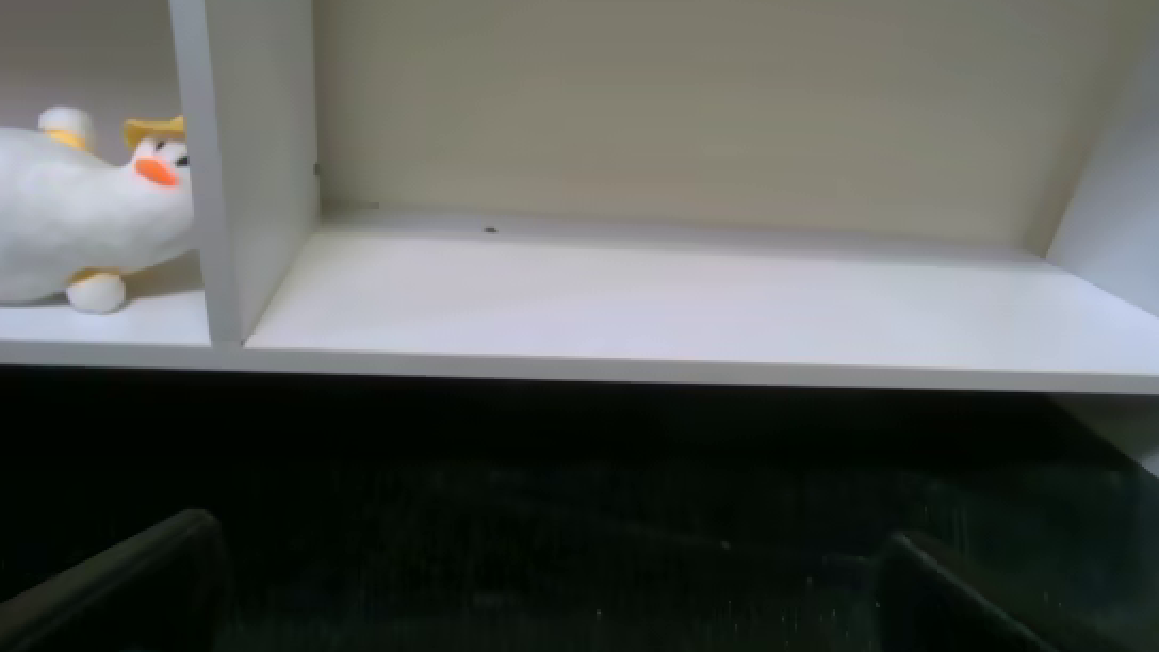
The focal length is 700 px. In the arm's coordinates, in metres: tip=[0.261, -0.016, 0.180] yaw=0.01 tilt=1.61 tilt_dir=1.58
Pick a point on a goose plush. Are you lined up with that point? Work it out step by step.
Goose plush: at (43, 220)
Going straight down, the gripper lands: below the picture
Gap right in the picture ≈ -0.215 m
Gap up in the picture ≈ 0.196 m
Picture right, in the arm's axes = (cos(yaw), sin(yaw)) = (cos(0.01), sin(0.01)) = (1.000, 0.010)
Picture up, in the arm's axes = (-sin(yaw), cos(yaw)) = (-0.010, 1.000)
Move = gap right × picture right + gap up × picture up = -0.215 × (1.000, 0.010) + 0.196 × (-0.010, 1.000) = (-0.217, 0.194) m
New position = tip + move = (0.261, -0.016) + (-0.217, 0.194) = (0.044, 0.178) m
Distance to move = √((-0.217)² + 0.194²) = 0.291 m
Lined up (within 0.02 m)? 0.291 ≥ 0.02, so no
